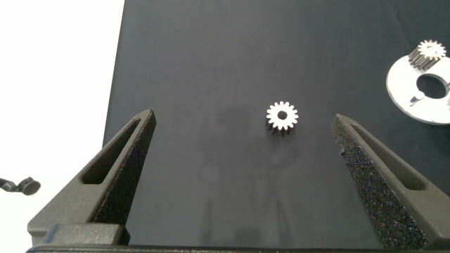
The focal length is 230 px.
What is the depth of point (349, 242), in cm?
32.3
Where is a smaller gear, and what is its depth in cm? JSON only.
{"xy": [282, 113], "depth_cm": 37.9}
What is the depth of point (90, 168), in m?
0.08
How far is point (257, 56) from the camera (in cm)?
45.7
